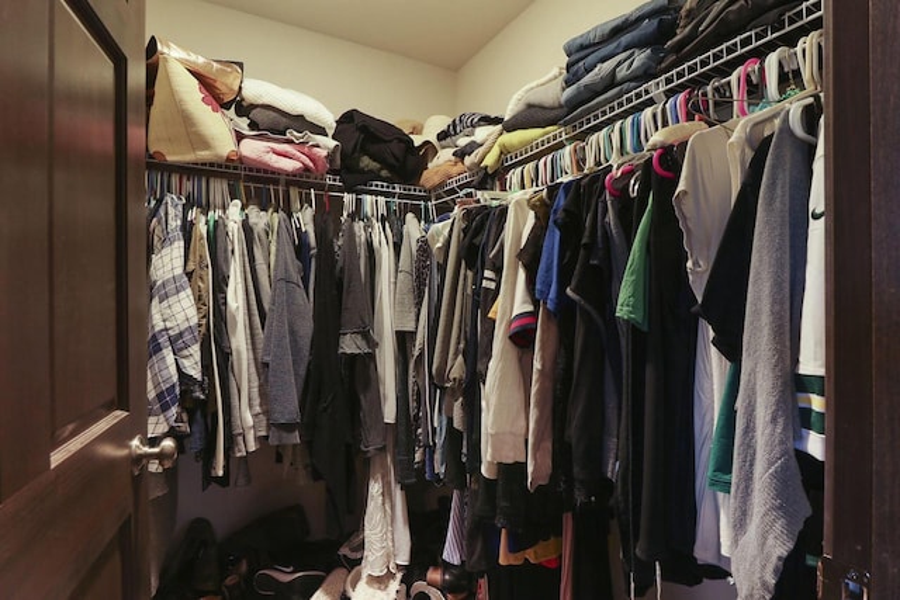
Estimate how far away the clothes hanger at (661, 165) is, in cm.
79.0
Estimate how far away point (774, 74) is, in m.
0.78
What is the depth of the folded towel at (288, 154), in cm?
168.6
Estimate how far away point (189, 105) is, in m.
1.47
